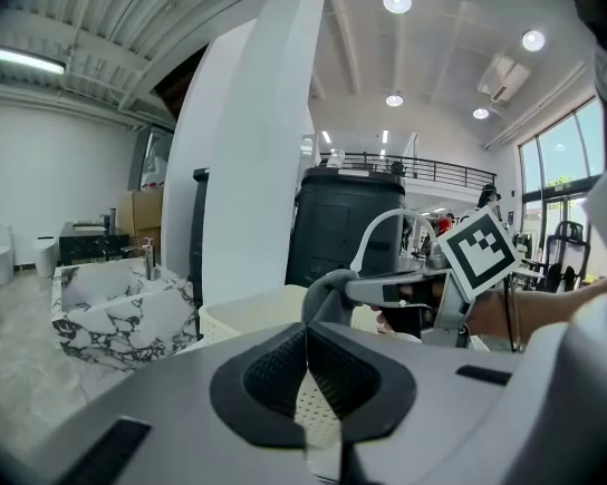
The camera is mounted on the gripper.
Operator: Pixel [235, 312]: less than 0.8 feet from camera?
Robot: no
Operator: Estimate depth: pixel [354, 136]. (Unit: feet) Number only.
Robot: 17.3
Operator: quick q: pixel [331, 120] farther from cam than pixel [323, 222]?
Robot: yes
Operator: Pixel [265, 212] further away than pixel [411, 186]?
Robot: no
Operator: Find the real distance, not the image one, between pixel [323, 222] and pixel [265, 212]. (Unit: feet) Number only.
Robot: 1.1
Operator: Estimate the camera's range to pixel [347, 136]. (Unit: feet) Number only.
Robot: 17.6
